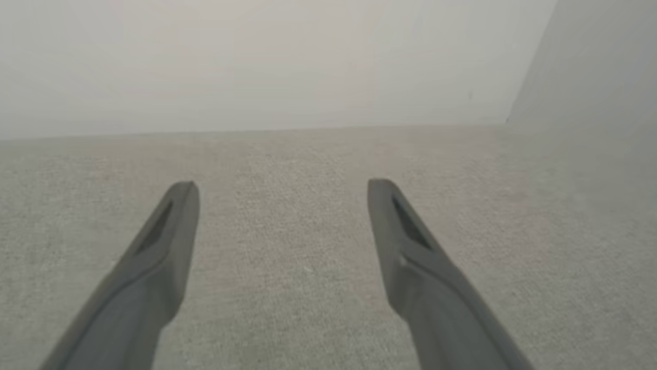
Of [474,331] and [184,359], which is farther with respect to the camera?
[184,359]

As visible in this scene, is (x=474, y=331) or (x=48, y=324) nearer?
(x=474, y=331)

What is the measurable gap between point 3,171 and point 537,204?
36.9cm

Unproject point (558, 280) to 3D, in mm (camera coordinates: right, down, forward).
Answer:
(130, 54, 256)

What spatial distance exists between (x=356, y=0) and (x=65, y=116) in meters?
0.391

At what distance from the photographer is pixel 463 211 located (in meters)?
0.297

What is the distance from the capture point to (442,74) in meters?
0.659

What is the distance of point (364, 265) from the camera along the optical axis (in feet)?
0.781

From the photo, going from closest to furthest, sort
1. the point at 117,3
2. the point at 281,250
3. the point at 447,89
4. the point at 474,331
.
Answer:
the point at 474,331 < the point at 281,250 < the point at 117,3 < the point at 447,89

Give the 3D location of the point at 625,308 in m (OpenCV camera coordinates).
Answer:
(0.162, 0.067, 0.248)

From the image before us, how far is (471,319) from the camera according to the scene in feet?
0.233

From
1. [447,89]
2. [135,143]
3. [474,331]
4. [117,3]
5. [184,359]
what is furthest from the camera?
[447,89]

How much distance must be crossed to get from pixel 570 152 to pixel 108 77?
0.500m

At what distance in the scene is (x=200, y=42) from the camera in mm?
495

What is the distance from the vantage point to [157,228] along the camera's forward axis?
0.282 ft

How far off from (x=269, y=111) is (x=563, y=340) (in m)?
0.448

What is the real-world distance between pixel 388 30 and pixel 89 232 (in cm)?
47.9

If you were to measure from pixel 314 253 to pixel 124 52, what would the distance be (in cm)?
37.7

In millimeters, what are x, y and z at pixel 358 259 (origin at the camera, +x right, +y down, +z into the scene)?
(17, 41, 241)

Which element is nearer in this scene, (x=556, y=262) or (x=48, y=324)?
(x=48, y=324)

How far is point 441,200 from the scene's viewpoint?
304mm

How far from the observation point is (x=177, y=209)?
0.090 m

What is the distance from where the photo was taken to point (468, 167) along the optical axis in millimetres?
352
